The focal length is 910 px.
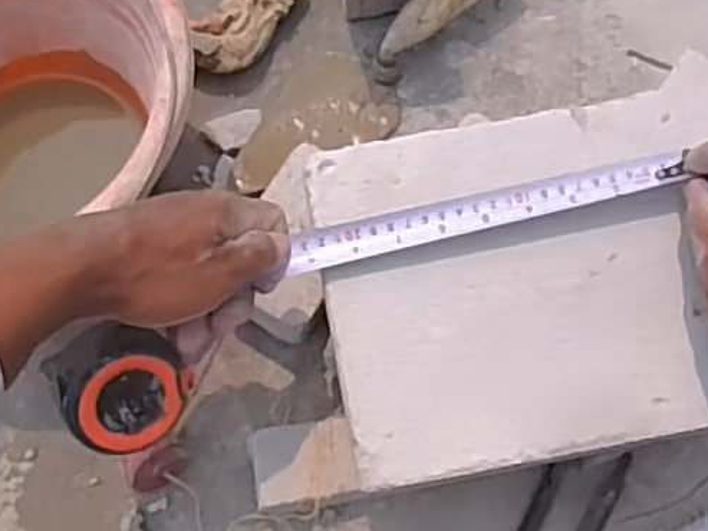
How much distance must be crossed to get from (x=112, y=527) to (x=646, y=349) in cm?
37.1

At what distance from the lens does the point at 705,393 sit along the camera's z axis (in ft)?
1.643

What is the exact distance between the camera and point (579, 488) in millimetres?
620

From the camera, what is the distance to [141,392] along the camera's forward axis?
490 millimetres

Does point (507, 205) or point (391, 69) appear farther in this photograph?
point (391, 69)

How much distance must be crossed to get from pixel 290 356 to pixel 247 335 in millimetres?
35

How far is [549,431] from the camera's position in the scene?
495 mm

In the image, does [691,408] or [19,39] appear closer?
[691,408]

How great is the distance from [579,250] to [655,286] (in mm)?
47

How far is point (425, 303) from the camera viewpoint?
1.688ft

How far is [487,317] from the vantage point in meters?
0.513

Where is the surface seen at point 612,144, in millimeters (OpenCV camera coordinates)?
(154, -72, 546)

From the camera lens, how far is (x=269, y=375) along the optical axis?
0.655 metres

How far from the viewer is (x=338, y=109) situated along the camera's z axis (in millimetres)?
711

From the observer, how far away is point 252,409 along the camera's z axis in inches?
25.55

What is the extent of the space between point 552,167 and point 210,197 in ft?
0.684

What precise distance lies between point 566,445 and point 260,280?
0.189 meters

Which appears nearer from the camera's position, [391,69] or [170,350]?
[170,350]

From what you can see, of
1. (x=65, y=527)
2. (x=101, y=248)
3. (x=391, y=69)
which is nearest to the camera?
(x=101, y=248)

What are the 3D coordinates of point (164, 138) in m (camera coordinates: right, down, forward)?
(-0.112, -0.074, 0.538)

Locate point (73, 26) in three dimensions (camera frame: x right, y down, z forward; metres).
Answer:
(-0.202, -0.171, 0.657)

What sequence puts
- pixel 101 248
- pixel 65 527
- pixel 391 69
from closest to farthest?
pixel 101 248 → pixel 65 527 → pixel 391 69

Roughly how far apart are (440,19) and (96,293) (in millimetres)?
383
